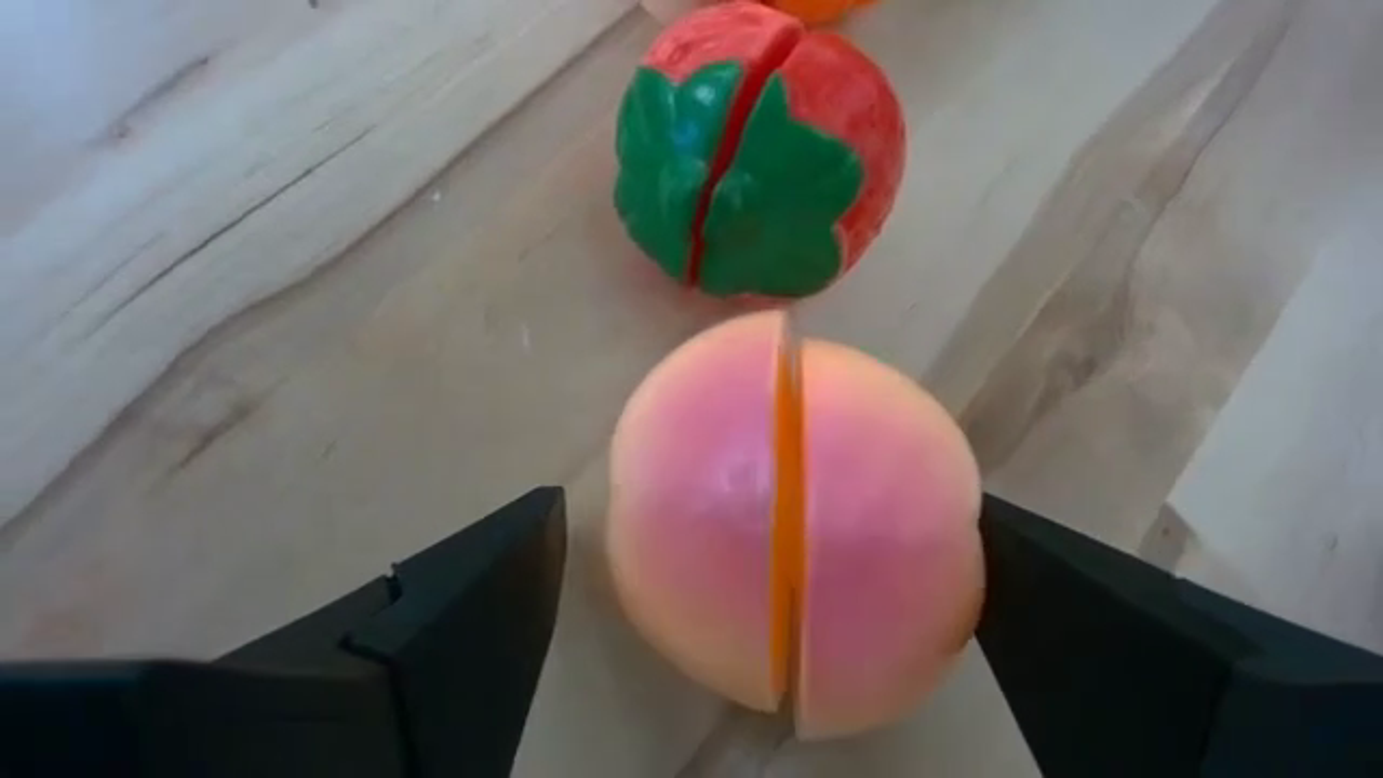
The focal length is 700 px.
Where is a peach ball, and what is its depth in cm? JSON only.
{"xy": [794, 526], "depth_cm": 8.0}
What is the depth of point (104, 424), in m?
0.103
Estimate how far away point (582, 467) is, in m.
0.117
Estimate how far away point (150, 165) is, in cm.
11.2
